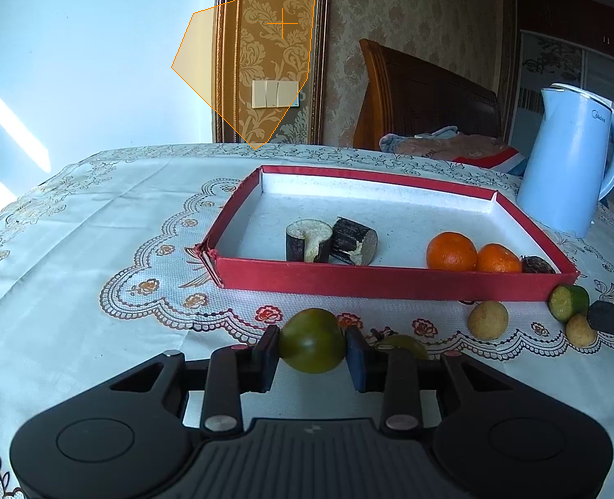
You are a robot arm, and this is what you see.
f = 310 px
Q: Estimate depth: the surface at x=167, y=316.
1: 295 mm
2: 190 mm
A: 2: 190 mm
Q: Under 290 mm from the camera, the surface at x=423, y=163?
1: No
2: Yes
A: 1: No
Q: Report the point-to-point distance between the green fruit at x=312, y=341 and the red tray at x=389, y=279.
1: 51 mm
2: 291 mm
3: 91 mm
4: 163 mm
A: 3: 91 mm
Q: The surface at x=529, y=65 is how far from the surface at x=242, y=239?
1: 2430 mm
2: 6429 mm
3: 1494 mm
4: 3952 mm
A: 4: 3952 mm
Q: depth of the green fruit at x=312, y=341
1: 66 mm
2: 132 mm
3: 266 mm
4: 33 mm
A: 2: 132 mm
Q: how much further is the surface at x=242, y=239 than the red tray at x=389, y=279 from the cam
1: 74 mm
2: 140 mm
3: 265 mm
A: 1: 74 mm
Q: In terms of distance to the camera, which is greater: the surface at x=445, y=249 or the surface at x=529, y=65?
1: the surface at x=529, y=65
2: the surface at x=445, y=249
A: 1: the surface at x=529, y=65
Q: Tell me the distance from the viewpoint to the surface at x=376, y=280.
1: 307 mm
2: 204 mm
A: 2: 204 mm
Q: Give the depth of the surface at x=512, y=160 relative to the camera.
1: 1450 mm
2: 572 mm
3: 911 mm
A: 1: 1450 mm
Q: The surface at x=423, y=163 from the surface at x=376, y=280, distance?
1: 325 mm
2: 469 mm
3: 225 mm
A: 2: 469 mm
